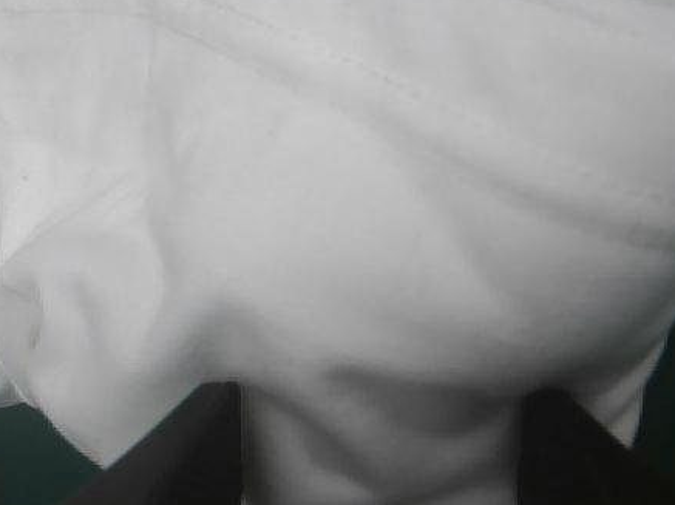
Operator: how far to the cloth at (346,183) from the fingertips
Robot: 42 millimeters, roughly.
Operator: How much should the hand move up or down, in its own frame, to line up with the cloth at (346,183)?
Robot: Move the gripper 39 millimeters up.
